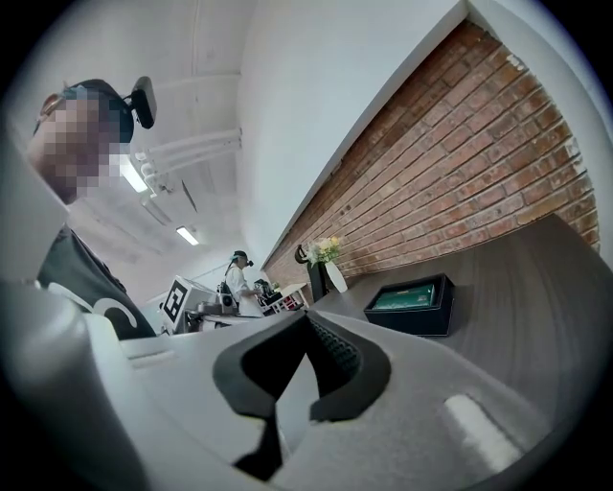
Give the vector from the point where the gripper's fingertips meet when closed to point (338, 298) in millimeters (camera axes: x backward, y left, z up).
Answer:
(-708, -189, -278)

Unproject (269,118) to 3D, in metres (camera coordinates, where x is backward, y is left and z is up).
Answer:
(-0.928, 0.305, 0.993)

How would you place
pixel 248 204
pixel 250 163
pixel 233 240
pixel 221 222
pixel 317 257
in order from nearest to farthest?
pixel 317 257 < pixel 250 163 < pixel 248 204 < pixel 221 222 < pixel 233 240

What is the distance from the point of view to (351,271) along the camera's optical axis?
1097 millimetres

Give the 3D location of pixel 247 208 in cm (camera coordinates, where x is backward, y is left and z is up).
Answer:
(-263.4, 116.0, 65.9)

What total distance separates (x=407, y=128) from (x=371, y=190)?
0.342 m

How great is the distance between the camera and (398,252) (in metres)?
0.702

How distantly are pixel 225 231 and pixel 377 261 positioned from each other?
15.935 ft

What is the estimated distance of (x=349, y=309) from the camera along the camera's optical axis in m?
0.620

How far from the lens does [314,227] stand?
1278 millimetres

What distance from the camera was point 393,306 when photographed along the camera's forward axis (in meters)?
0.320

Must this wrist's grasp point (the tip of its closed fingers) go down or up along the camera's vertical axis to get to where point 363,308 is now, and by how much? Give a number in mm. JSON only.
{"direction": "down", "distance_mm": 223}

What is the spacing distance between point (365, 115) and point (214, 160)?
2.536 m

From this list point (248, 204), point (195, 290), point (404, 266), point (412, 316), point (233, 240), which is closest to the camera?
point (195, 290)

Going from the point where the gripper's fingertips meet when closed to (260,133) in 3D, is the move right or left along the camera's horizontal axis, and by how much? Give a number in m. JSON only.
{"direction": "left", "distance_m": 0.443}

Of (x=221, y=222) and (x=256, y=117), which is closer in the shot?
(x=256, y=117)

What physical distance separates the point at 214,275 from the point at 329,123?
5.049 metres

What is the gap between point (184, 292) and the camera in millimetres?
150

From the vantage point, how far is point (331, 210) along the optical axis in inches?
39.92

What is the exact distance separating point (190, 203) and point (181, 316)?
3133 millimetres

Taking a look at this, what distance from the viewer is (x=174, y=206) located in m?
2.062

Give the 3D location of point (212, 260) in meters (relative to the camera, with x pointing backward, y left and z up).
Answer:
(-4.223, 3.128, -0.575)

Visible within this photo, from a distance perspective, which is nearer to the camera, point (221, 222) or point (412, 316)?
point (412, 316)

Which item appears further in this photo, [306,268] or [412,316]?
[306,268]

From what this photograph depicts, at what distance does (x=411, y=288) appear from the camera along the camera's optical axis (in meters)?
0.342

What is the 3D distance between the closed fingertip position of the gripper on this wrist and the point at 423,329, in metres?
0.332

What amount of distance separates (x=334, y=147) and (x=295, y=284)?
2.087 m
